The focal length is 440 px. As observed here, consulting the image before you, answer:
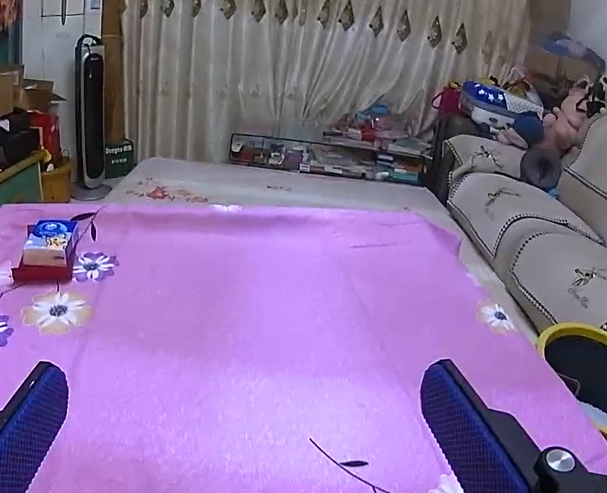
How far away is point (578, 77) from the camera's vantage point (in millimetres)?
2075

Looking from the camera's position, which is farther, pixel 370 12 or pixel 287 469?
pixel 370 12

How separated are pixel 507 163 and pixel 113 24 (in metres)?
2.518

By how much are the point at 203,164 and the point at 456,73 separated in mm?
1810

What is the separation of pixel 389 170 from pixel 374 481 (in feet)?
8.213

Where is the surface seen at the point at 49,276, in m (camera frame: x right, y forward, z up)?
(-0.268, 0.407, -0.032)

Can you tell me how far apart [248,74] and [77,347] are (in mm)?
2754

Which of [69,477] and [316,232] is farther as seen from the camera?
[316,232]

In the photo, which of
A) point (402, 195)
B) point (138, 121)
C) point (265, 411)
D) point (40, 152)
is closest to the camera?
point (265, 411)

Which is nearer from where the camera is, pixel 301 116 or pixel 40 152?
pixel 40 152

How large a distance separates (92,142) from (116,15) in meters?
0.953

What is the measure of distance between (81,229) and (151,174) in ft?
6.270

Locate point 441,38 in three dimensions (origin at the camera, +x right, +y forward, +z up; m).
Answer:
(0.965, 2.597, 1.373)

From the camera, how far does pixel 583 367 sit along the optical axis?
56.0cm

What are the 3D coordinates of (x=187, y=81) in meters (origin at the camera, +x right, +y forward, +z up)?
(-0.743, 2.685, 1.106)

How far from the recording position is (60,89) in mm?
2116

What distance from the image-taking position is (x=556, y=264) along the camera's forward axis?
4.327ft

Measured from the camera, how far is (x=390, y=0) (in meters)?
2.503

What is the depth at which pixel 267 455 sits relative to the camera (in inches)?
10.94

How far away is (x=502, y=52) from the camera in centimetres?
262.0

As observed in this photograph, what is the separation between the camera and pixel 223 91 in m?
2.771

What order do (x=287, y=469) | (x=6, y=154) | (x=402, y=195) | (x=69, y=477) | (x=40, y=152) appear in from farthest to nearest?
(x=402, y=195) > (x=40, y=152) > (x=6, y=154) > (x=287, y=469) > (x=69, y=477)

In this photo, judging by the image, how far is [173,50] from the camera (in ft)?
8.474
